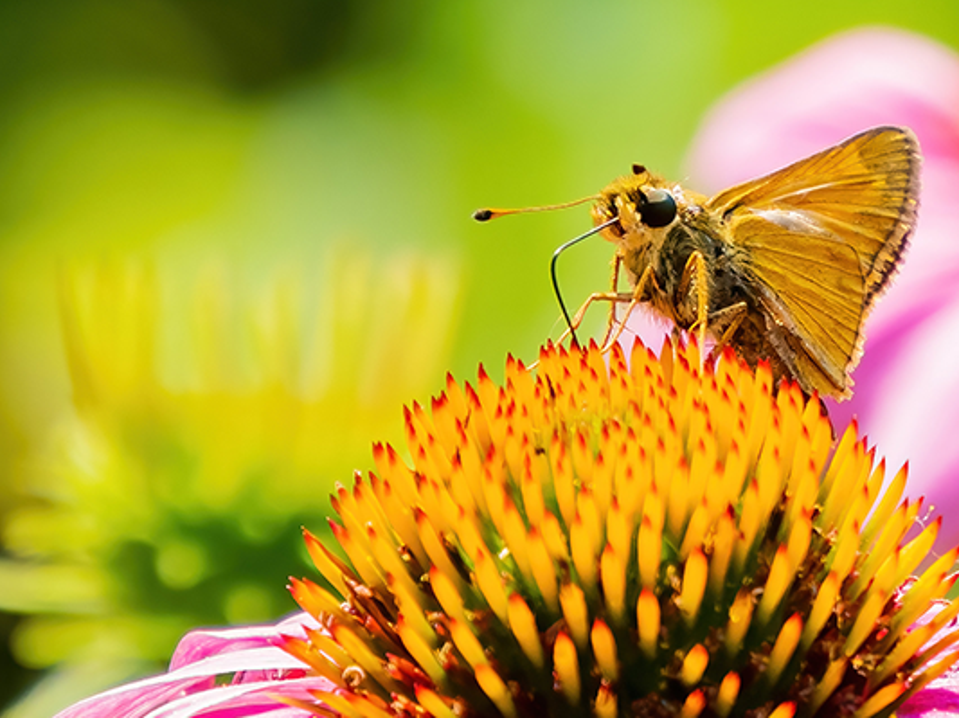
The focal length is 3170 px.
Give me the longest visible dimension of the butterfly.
2.5 cm end to end.
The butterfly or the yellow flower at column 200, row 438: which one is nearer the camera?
Should be the butterfly.
